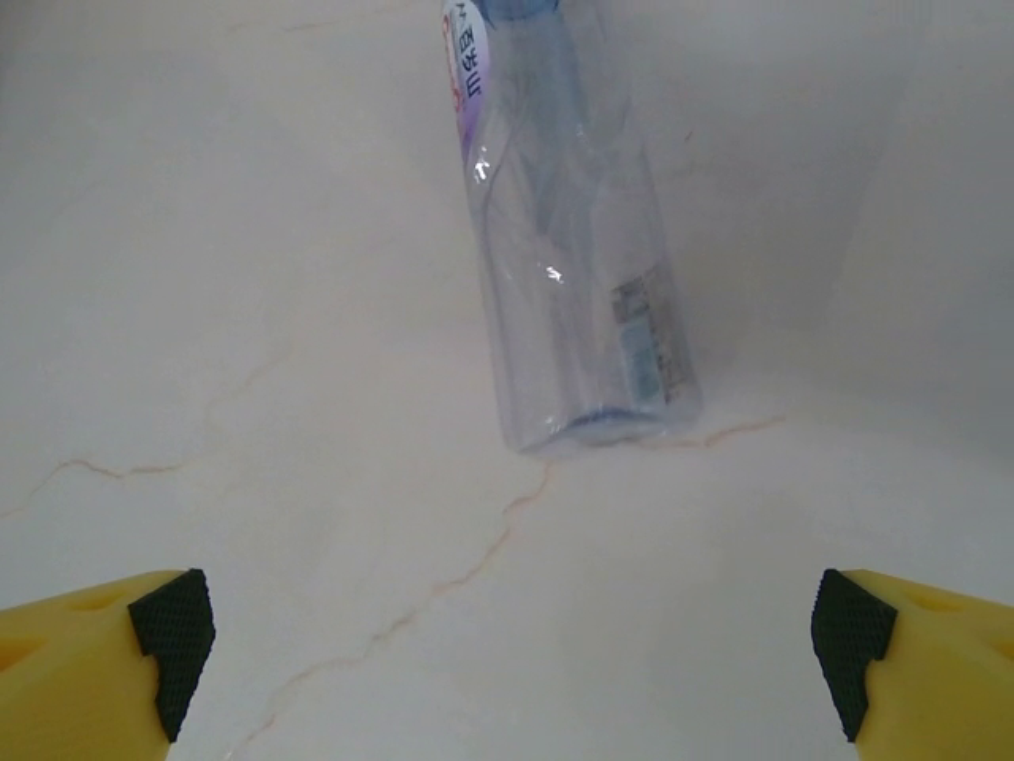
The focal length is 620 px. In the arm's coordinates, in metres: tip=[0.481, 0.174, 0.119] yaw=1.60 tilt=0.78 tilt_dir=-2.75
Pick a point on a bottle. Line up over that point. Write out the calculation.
Bottle: at (571, 270)
Spot straight below the gripper: (624, 572)
Gap right in the image ≈ -0.012 m
Gap up in the image ≈ 0.096 m
Image right, in the arm's axes = (cos(yaw), sin(yaw)) = (cos(1.60), sin(1.60)) = (-0.029, 1.000)
Image up, in the arm's axes = (-sin(yaw), cos(yaw)) = (-1.000, -0.029)
Move = gap right × image right + gap up × image up = -0.012 × (-0.029, 1.000) + 0.096 × (-1.000, -0.029) = (-0.096, -0.015) m
Goal = tip + move = (0.481, 0.174) + (-0.096, -0.015) = (0.385, 0.159) m
Distance to move = √((-0.096)² + (-0.015)²) = 0.097 m
Already lined up (within 0.02 m)? 0.097 ≥ 0.02, so no
